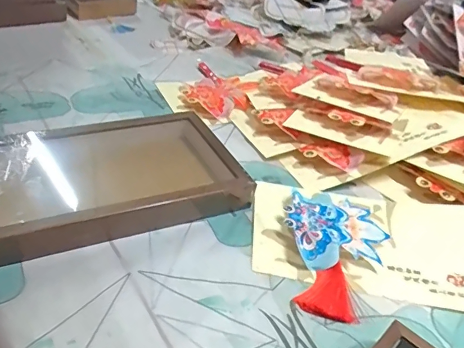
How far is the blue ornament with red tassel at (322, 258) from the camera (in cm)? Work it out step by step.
Opposite edges: (343, 201), (344, 323)
Real size ≈ 15.0 cm
Size in the image = √((344 − 343)² + (323 − 201)²) = 122 px
Focal length ≈ 420 px
Distance = focal length × real size ÷ size in the image = 420 × 15.0 ÷ 122 = 51.6 cm
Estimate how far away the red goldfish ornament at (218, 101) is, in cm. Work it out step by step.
Opposite edges: (180, 89), (256, 88)
Real size ≈ 14.6 cm
Size in the image = √((256 − 180)² + (89 − 88)²) = 76 px
Distance = focal length × real size ÷ size in the image = 420 × 14.6 ÷ 76 = 80.7 cm
